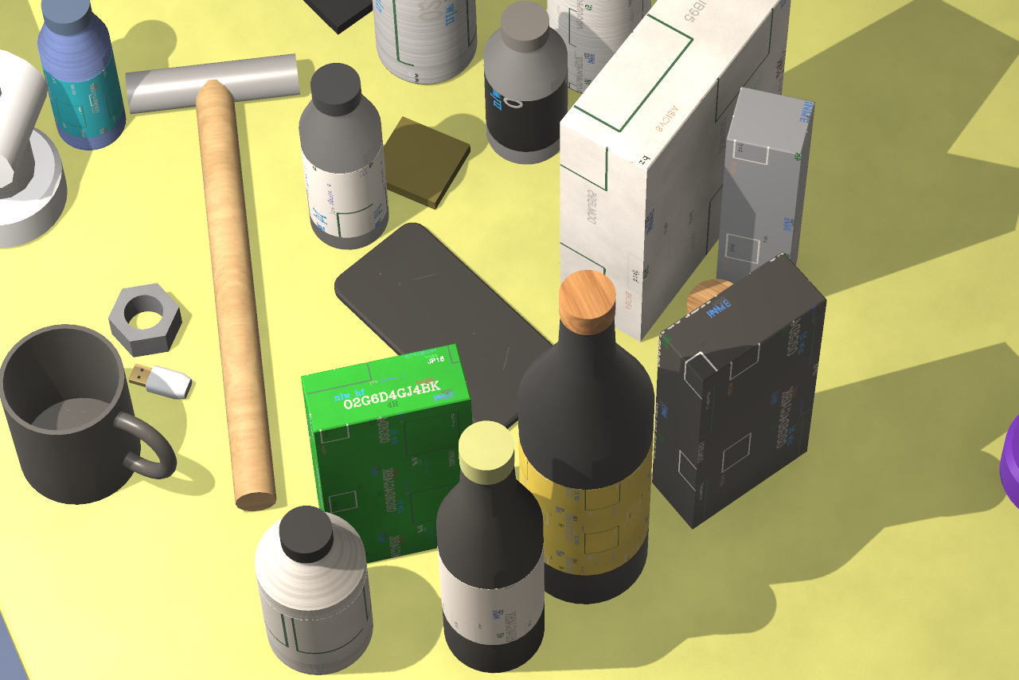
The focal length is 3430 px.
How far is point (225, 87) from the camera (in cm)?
220.2
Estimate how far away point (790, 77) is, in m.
2.23
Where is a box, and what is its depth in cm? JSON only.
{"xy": [736, 389], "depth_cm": 194.5}
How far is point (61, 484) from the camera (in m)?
2.06
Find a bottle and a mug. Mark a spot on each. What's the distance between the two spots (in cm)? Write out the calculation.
Bottle: at (525, 85), depth ≈ 212.1 cm
Mug: at (76, 416), depth ≈ 210.6 cm
Gap across the image ≈ 34.4 cm
Depth gap = 212.1 - 210.6 = 1.5 cm
Total distance = √(gap across the image² + depth gap²) = √(34.4² + 1.5²) = 34.4 cm
